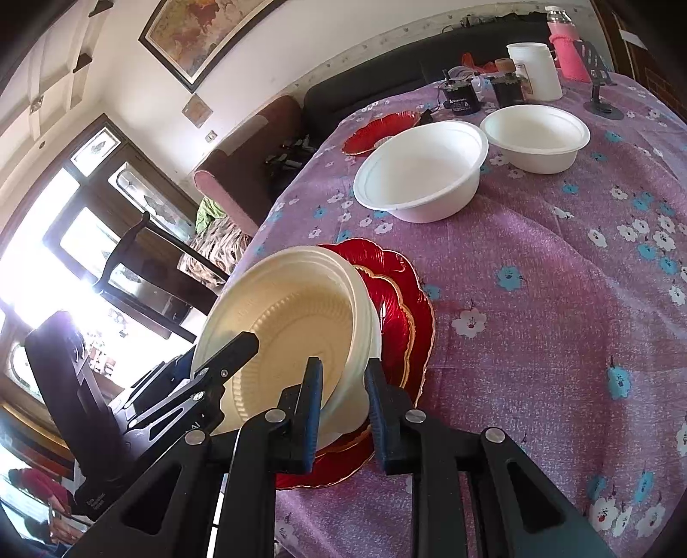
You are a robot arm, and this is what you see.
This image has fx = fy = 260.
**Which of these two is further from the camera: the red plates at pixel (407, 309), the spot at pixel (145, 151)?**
the spot at pixel (145, 151)

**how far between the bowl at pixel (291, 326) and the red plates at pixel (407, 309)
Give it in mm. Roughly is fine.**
91 millimeters

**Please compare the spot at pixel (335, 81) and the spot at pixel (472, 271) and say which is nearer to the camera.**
the spot at pixel (472, 271)

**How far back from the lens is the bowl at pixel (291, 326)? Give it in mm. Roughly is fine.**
207 millimeters

